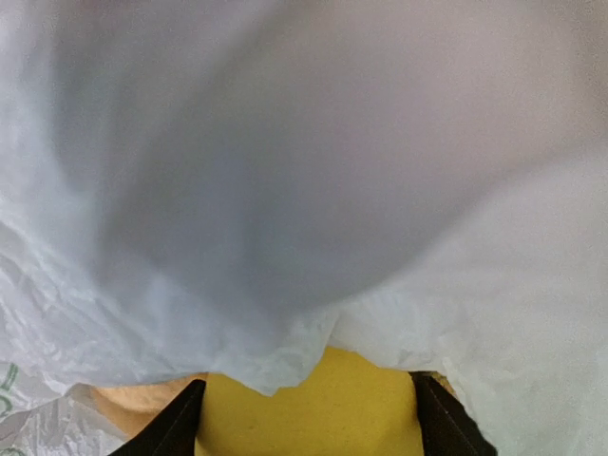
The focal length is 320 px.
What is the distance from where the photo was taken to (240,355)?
0.279 feet

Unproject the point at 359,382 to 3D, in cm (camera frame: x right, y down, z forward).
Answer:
(1.3, 4.0, 7.6)

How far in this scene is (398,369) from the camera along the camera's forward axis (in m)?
0.088

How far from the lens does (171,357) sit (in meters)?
0.099

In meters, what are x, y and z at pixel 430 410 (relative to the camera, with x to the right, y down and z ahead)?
(0.033, 0.050, 0.074)

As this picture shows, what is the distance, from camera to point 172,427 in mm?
63

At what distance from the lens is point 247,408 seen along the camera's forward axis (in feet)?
0.227

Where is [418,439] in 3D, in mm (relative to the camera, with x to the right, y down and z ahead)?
(31, 61, 74)

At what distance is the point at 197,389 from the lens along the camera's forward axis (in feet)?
0.272

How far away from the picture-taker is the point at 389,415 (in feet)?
0.232

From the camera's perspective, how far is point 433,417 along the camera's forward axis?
7.2 centimetres

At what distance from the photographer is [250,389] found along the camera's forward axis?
0.074 meters
